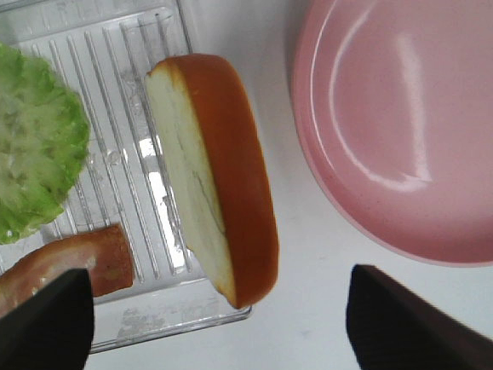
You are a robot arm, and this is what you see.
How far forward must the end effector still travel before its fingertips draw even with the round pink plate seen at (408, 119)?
Approx. 15.3 centimeters
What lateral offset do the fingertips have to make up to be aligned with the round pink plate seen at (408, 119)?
11.8 centimeters to the right
